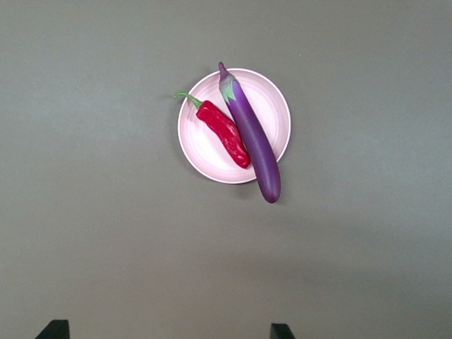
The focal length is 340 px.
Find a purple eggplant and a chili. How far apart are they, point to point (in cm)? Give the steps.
Purple eggplant: at (255, 140), depth ≈ 56.4 cm
Chili: at (209, 113), depth ≈ 58.5 cm
Gap across the image ≈ 9.2 cm
Depth gap = 58.5 - 56.4 = 2.1 cm
Distance = √(gap across the image² + depth gap²) = √(9.2² + 2.1²) = 9.4 cm
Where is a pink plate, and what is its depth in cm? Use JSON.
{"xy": [203, 148], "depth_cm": 62.6}
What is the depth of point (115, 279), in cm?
67.9
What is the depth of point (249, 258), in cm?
66.2
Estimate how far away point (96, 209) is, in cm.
65.8
